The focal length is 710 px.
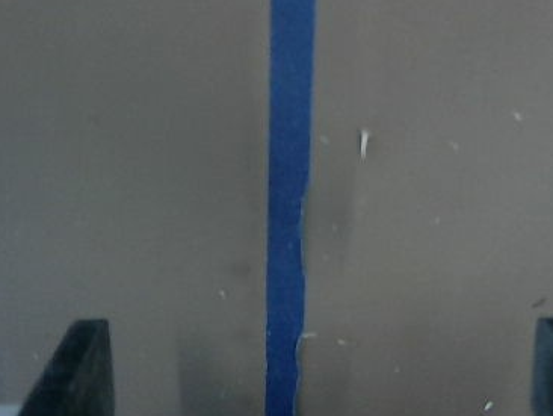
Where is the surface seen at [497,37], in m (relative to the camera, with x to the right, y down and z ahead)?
(0.050, -0.039, 0.157)

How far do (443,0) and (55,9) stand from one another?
0.086 m

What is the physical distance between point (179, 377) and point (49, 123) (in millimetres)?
76

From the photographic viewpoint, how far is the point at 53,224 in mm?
173

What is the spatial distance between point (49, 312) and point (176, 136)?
0.190 feet

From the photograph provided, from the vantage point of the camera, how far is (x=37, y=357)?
188mm

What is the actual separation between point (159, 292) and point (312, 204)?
0.148 ft

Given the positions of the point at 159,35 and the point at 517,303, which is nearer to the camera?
the point at 159,35

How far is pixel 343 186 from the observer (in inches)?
6.73

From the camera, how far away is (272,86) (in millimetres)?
161

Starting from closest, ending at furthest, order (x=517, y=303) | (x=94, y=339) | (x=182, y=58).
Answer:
1. (x=94, y=339)
2. (x=182, y=58)
3. (x=517, y=303)

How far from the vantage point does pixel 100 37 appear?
155mm

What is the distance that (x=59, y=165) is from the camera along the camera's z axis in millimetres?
167

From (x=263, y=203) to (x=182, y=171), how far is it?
21 mm

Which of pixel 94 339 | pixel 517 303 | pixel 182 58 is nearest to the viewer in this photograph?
pixel 94 339

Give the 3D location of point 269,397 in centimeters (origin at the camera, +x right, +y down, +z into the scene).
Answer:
(-0.2, 5.1, 19.5)

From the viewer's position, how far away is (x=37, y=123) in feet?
0.533

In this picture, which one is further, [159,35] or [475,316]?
[475,316]

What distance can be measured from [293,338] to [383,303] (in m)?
0.025

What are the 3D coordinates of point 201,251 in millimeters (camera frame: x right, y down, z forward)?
(-19, 11, 177)

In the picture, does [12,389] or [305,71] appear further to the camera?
[12,389]

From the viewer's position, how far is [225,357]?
7.46 inches

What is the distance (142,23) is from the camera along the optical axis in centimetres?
15.4
